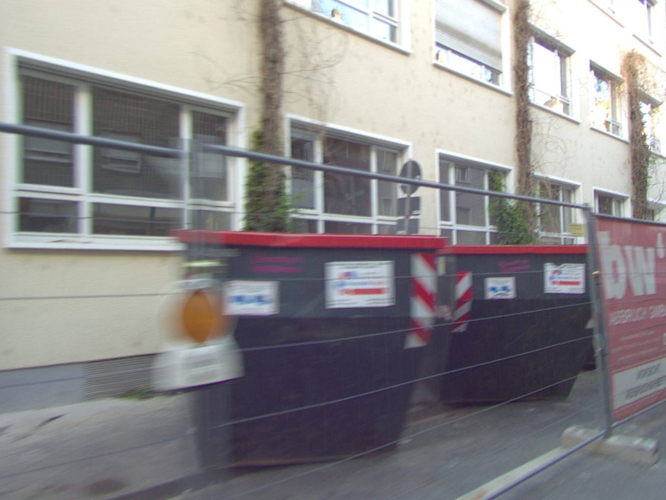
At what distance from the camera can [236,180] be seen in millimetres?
7549

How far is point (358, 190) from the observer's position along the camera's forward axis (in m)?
11.4

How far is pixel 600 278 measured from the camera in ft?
13.4

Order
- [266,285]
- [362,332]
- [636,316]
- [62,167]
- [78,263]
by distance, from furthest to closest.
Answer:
[62,167] > [362,332] > [78,263] > [636,316] > [266,285]

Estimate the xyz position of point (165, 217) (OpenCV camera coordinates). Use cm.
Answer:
(-339, -64, 1029)

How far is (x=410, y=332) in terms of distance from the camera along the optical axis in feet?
24.3

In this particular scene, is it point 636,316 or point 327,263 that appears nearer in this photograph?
point 327,263

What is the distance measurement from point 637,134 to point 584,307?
47.0 ft

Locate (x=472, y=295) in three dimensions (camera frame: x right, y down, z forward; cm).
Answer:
(144, 45, 504)

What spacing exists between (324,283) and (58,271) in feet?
13.4

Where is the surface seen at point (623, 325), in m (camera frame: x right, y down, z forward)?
(2.59, 0.65, 4.28)

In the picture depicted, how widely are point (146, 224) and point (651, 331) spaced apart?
987cm

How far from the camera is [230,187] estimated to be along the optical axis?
7.57 metres

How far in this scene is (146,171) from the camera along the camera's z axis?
37.0ft

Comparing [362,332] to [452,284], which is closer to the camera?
[452,284]

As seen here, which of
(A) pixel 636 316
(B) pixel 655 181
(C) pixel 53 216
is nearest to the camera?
(A) pixel 636 316

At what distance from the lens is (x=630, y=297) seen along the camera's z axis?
4.44 meters

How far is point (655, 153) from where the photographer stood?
17902 millimetres

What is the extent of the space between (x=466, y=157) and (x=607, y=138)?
7.24m

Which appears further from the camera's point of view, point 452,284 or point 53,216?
point 53,216

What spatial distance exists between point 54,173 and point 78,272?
6.65 metres

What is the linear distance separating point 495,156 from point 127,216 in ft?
29.4

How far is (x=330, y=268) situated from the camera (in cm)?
338
